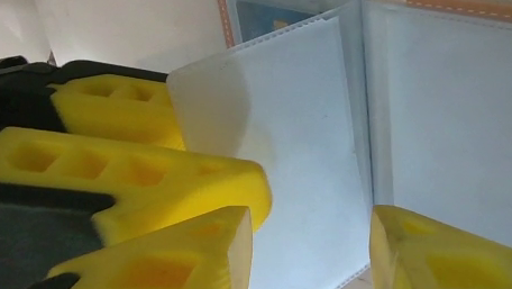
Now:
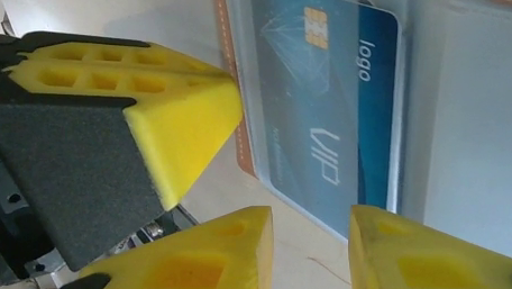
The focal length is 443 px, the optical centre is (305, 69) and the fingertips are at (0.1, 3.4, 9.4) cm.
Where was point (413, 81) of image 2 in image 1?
[365, 74]
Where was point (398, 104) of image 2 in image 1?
[356, 94]
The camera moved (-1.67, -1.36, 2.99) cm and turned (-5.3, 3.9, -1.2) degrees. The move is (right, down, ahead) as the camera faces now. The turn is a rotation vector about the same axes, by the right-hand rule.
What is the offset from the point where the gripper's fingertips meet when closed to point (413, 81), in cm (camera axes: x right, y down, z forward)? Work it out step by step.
In image 1: (365, 74)
Lens distortion: small
Without the rotation = (365, 74) rotated by (5.3, -3.9, 1.2) degrees = (335, 34)
Shift in x = 335 - 413 = -78 px
Pixels from centre = 335 - 305 = 30 px
Depth = (focal length × move right - pixels from centre × move ahead) / shift = (443 × (-1.67) - 30 × 2.99) / (-78) = (-739.81 - 89.7) / (-78) = -829.51 / (-78) = 10.6 cm
Right of the camera = (x - centre x) × depth / focal length = (413 - 305) × 10.6 / 443 = 2.6 cm
Down from the camera = (y - centre y) × depth / focal length = (81 - 69) × 10.6 / 443 = 0.3 cm
From the fingertips = (right, down, depth) - fingertips = (2.6, 0.3, 10.6) - (0.1, 3.4, 9.4) = (2.5, -3.1, 1.2) cm
Between the fingers? no
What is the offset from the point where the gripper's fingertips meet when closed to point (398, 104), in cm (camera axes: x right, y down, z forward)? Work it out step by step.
In image 1: (356, 94)
Lens distortion: small
Without the rotation = (356, 94) rotated by (5.3, -3.9, 1.2) degrees = (325, 54)
Shift in x = 325 - 398 = -73 px
Pixels from centre = 325 - 305 = 20 px
Depth = (focal length × move right - pixels from centre × move ahead) / shift = (443 × (-1.67) - 20 × 2.99) / (-73) = (-739.81 - 59.8) / (-73) = -799.61 / (-73) = 11.0 cm
Right of the camera = (x - centre x) × depth / focal length = (398 - 305) × 11.0 / 443 = 2.3 cm
Down from the camera = (y - centre y) × depth / focal length = (104 - 69) × 11.0 / 443 = 0.9 cm
From the fingertips = (right, down, depth) - fingertips = (2.3, 0.9, 11.0) - (0.1, 3.4, 9.4) = (2.2, -2.5, 1.6) cm
Between the fingers? no
